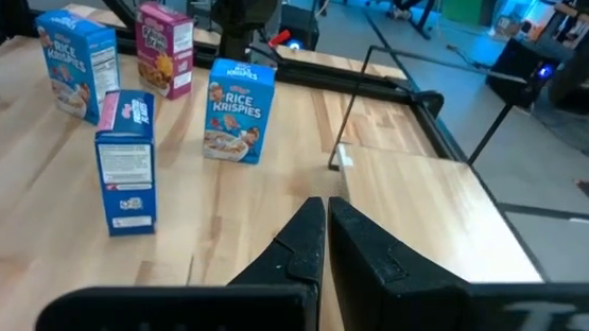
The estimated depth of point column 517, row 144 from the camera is 2.600m.
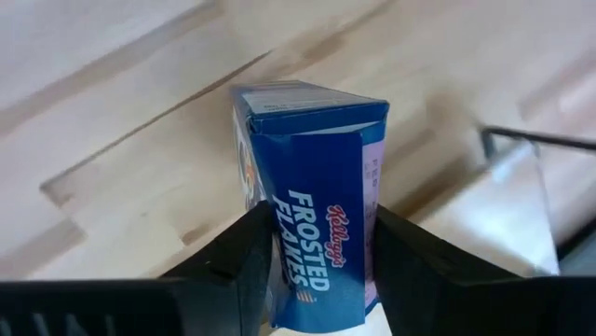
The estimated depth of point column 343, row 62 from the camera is 0.221m.
